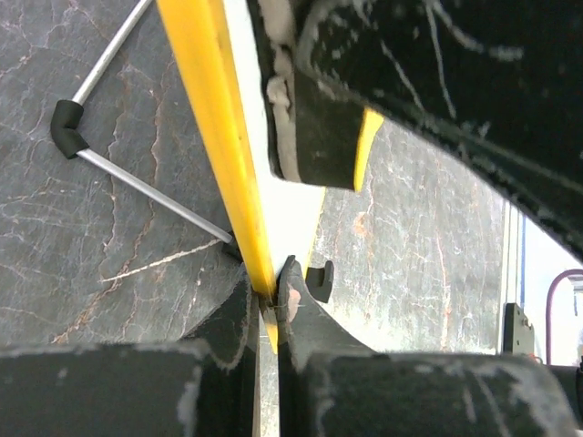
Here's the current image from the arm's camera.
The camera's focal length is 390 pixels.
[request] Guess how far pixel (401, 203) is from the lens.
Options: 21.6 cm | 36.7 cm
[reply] 36.7 cm
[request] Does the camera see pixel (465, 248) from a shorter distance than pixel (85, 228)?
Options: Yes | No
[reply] No
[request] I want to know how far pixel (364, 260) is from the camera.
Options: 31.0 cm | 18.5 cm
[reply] 31.0 cm
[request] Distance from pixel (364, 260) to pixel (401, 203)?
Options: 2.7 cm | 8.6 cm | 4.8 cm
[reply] 8.6 cm
